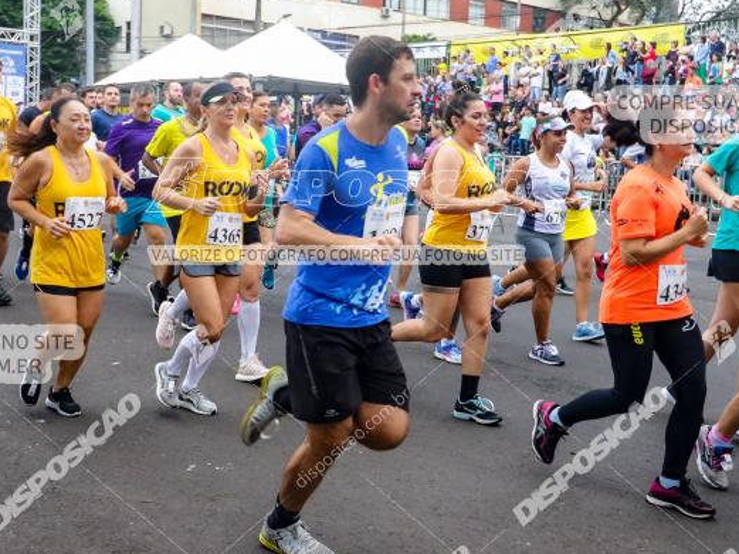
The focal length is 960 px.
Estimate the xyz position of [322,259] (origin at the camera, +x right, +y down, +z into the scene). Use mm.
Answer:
(-179, -65, 3632)

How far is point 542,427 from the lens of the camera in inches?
200

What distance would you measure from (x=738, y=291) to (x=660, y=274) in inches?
59.9

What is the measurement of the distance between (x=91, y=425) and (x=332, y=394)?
2.38 meters

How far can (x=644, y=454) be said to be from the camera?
216 inches

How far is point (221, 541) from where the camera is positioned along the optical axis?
3.97 metres

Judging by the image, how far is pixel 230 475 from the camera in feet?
15.6

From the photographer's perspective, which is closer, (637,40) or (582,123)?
(582,123)

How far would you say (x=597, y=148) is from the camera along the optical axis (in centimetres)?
1412

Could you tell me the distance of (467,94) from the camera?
6.18 meters

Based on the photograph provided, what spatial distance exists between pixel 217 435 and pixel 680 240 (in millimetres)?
2705

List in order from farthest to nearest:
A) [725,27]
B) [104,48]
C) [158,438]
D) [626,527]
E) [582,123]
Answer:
[104,48], [725,27], [582,123], [158,438], [626,527]

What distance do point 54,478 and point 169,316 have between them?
1642mm

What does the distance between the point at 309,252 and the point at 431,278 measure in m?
2.37

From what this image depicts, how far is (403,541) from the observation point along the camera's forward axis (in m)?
4.10

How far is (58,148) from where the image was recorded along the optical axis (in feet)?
18.3

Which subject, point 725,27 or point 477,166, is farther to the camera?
point 725,27

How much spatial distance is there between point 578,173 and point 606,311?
4.79 metres

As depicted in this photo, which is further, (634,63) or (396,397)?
(634,63)

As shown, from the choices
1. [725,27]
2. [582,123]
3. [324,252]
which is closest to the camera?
[324,252]

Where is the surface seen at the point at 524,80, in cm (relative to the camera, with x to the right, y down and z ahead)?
(410, -524, 2540)

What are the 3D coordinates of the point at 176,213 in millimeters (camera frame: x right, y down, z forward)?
(-1325, -439, 6519)

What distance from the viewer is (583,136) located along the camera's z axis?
915cm
